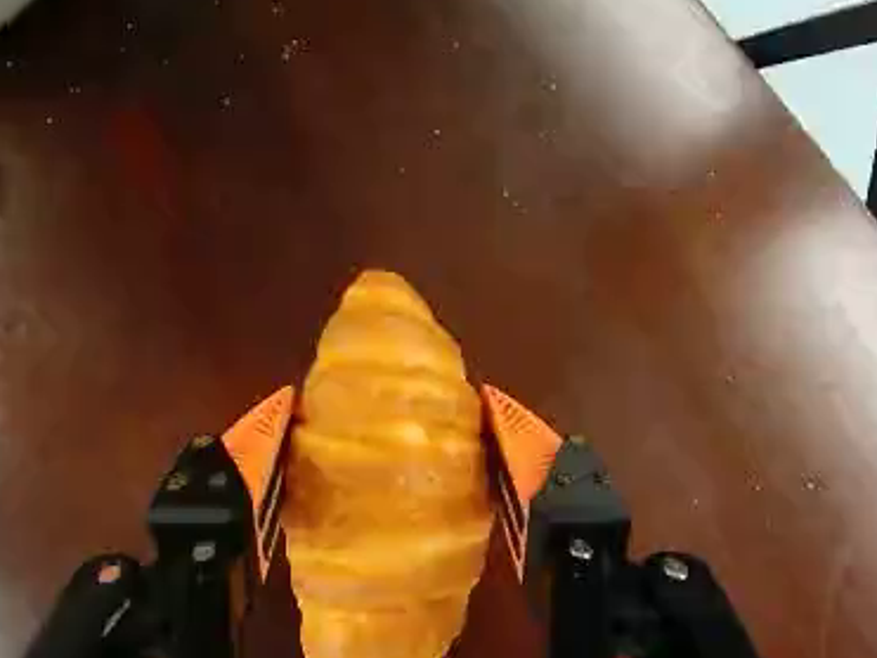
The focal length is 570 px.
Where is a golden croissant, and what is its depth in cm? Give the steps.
Pixel: (381, 564)
Edge pixels: (285, 523), (487, 499)
Span in the image = sqrt((487 - 285)**2 + (523 - 499)**2) = 203 px
Physical span ~ 5.9 cm
Depth = focal length * physical span / span in the image = 570 * 5.9 / 203 = 16.6 cm
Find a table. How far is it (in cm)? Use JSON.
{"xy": [743, 514], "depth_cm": 19.8}
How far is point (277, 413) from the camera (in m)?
0.18
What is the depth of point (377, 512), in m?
0.16
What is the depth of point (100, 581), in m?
0.12
